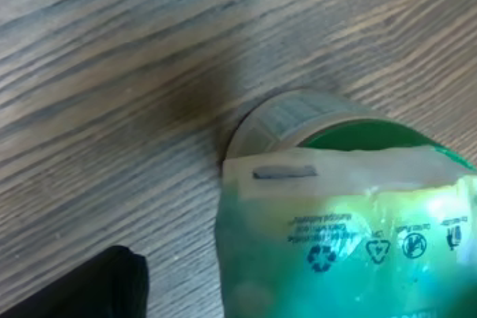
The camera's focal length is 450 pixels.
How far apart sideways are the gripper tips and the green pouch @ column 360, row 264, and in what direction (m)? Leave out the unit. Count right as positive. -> 0.010
